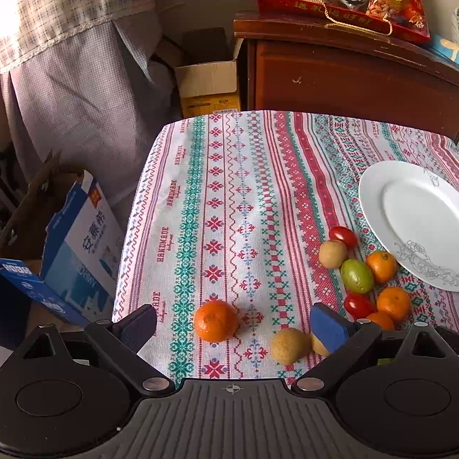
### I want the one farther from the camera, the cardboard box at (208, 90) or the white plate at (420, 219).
The cardboard box

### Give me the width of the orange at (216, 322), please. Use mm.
32 millimeters

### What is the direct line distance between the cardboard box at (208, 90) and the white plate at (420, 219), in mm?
447 millimeters

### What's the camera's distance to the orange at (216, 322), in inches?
7.1 inches

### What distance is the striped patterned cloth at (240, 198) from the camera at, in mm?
287 millimeters

